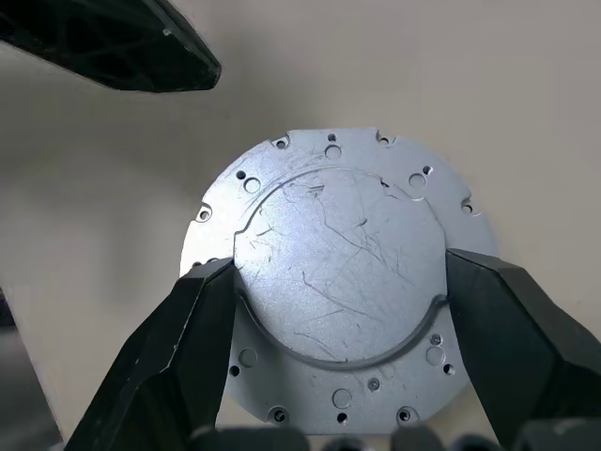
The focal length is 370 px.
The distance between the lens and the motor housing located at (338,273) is 9.4 cm.
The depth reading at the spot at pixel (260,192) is 10.2 cm.
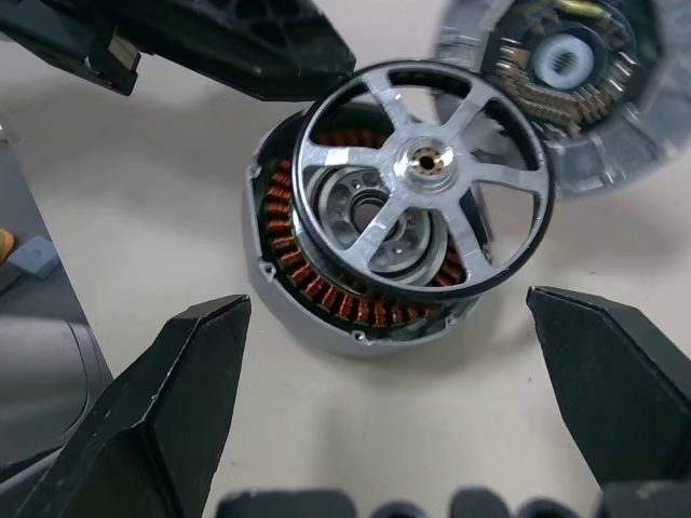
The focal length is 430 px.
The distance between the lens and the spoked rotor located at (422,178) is 12.2 cm.
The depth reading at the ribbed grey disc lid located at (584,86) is 12.3 cm.
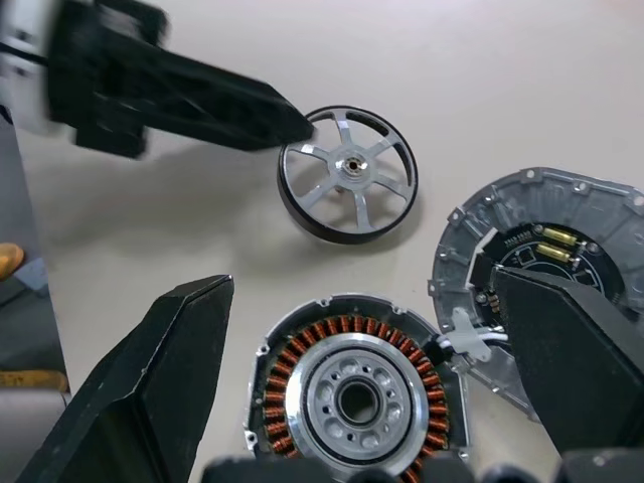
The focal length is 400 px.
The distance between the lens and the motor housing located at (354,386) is 16.9 cm.
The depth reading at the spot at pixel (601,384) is 6.6 cm.
